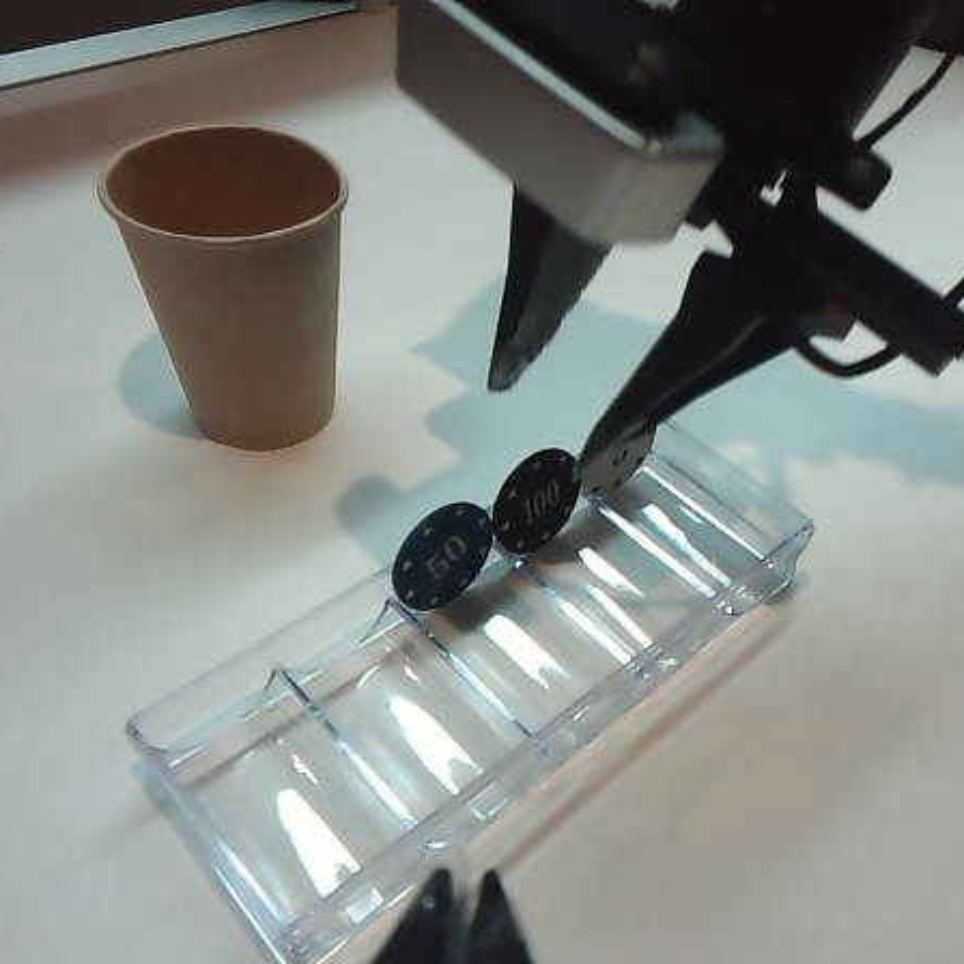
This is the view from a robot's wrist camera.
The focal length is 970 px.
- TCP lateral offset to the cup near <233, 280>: 90 millimeters to the left.
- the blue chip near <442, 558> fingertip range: 208 millimeters.
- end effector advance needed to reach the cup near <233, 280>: 227 millimeters.
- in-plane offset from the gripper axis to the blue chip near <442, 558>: 28 millimeters to the left, 76 millimeters down.
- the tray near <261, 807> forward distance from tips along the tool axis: 126 millimeters.
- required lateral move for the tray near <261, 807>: Left.
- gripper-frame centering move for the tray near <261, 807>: 71 millimeters to the left, 115 millimeters down.
